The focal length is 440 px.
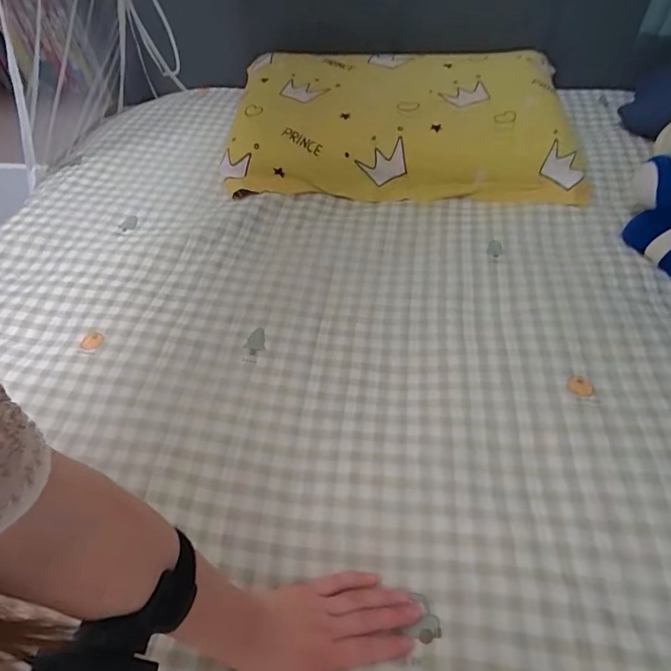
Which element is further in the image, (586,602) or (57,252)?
(57,252)

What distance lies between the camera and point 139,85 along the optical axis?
103.2 cm

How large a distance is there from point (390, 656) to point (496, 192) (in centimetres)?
69.5

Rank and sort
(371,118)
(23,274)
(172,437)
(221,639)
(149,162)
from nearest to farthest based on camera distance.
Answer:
(221,639) < (172,437) < (23,274) < (371,118) < (149,162)

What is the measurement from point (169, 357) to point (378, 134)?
510mm

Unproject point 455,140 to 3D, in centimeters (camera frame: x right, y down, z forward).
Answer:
(19.9, -32.2, 72.9)

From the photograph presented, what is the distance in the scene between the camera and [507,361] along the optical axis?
535 mm

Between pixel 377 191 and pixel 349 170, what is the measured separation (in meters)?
0.064

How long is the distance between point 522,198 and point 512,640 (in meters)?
0.654

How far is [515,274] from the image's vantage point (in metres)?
0.628

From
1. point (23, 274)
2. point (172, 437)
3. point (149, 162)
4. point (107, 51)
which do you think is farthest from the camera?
point (107, 51)

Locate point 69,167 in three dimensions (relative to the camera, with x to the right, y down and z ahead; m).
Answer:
(-0.500, -0.316, 0.834)

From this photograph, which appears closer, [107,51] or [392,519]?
[392,519]

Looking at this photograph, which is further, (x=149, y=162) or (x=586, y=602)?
(x=149, y=162)

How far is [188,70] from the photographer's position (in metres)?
1.120

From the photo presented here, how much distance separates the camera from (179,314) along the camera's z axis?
0.618m

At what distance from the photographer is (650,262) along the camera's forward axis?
24.14 inches

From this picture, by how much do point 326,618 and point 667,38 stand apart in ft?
3.756

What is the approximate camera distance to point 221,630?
33.7 cm

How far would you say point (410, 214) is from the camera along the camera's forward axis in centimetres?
76.3

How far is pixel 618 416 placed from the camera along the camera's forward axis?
0.470m

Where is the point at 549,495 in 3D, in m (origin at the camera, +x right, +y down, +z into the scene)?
(0.214, 0.160, 0.428)

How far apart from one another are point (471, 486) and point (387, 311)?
0.881 feet
